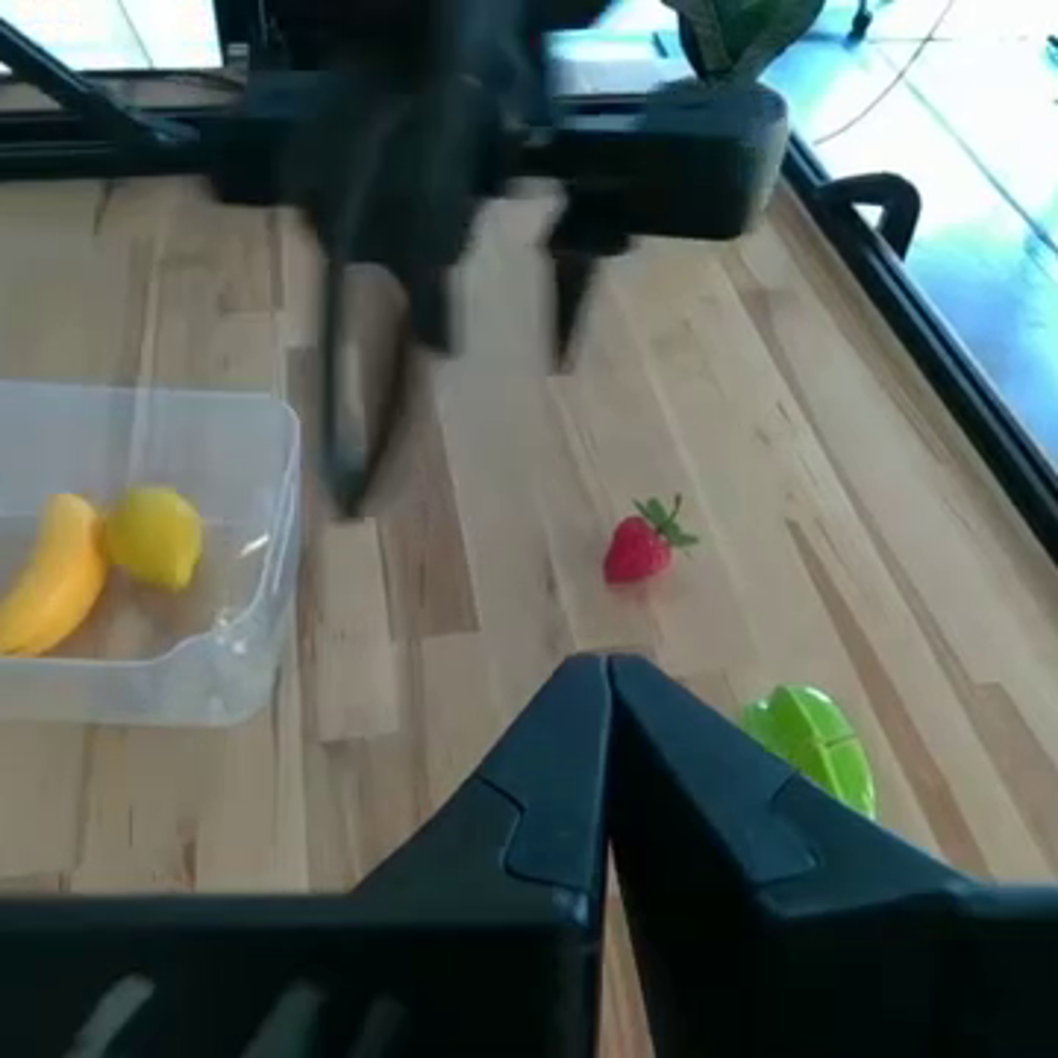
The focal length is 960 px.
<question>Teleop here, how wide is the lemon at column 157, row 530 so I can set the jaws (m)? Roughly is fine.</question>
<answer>0.04 m</answer>
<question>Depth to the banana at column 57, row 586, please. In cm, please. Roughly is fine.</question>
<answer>44 cm</answer>
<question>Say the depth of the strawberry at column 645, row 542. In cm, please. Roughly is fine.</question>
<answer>48 cm</answer>
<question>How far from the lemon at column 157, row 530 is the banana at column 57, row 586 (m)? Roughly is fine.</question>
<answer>0.05 m</answer>
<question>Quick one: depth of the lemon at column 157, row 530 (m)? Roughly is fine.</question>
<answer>0.45 m</answer>
